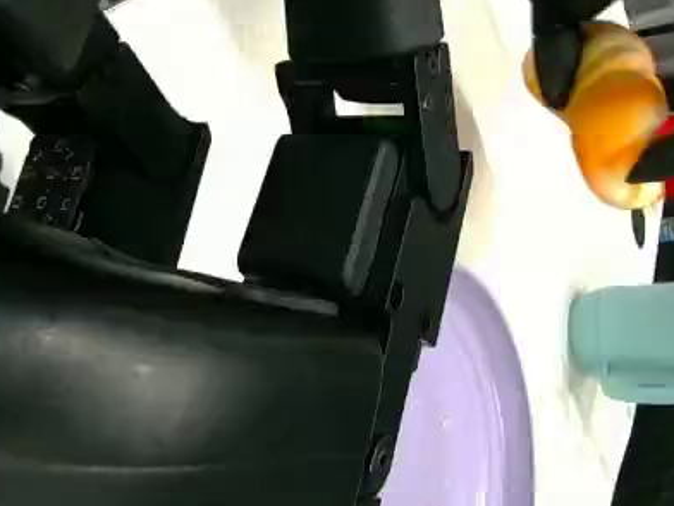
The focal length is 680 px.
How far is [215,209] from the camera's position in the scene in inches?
9.49

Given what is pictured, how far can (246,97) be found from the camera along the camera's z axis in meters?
0.250

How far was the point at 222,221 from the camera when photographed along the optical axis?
0.243m

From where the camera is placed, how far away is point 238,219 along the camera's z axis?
0.249 metres

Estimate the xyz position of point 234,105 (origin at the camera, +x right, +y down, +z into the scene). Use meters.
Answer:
(-0.037, -0.054, 0.245)

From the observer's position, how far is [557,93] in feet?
0.957

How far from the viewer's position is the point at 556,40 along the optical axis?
285mm

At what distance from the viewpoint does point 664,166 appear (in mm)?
268

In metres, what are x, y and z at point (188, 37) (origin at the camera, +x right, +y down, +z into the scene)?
(-0.050, -0.074, 0.228)

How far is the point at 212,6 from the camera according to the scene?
0.783ft

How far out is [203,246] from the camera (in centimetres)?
23.7
